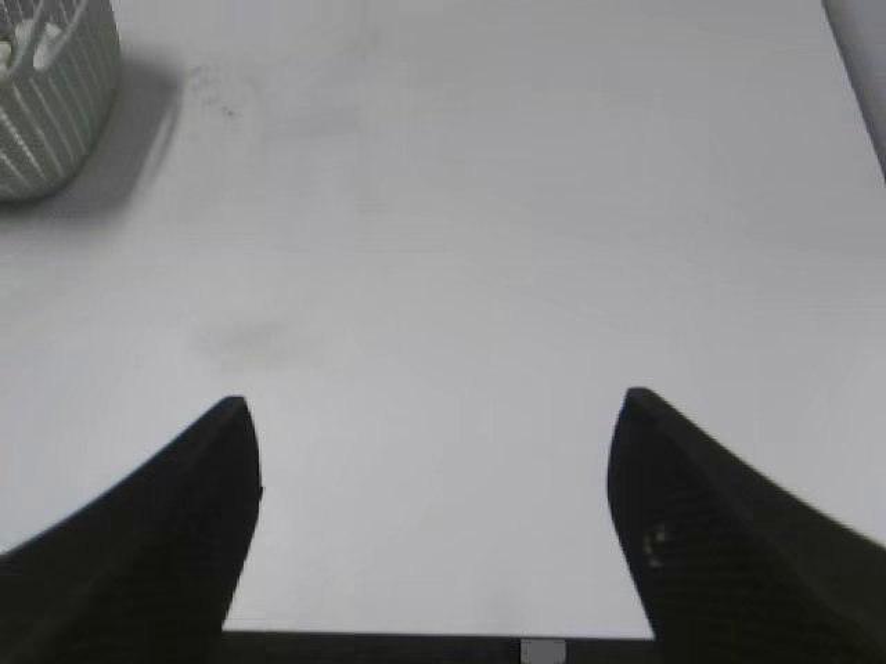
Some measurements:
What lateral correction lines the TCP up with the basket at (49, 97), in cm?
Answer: Maybe 20.5 centimetres left.
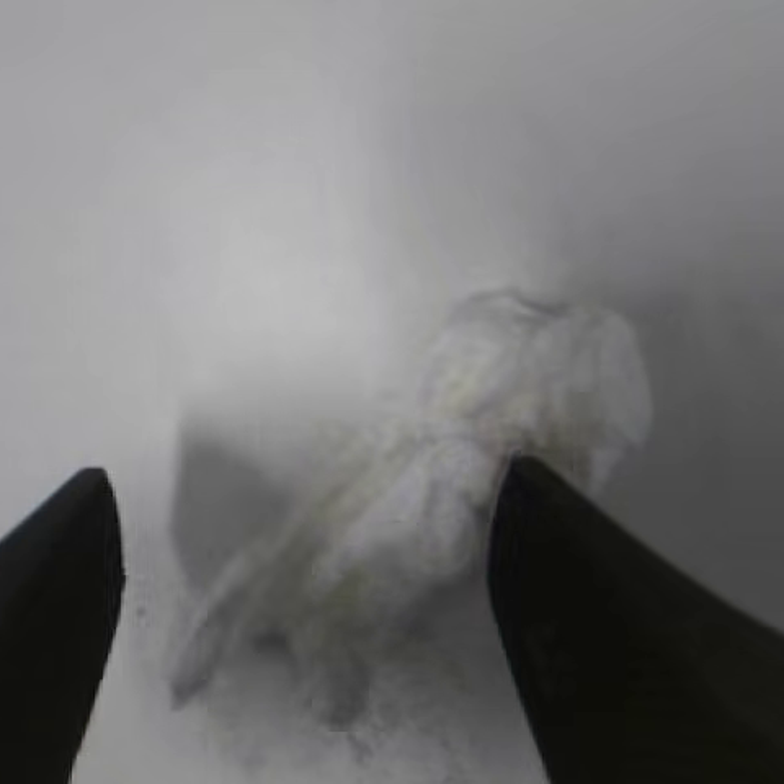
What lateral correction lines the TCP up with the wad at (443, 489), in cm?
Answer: Maybe 2.0 centimetres right.
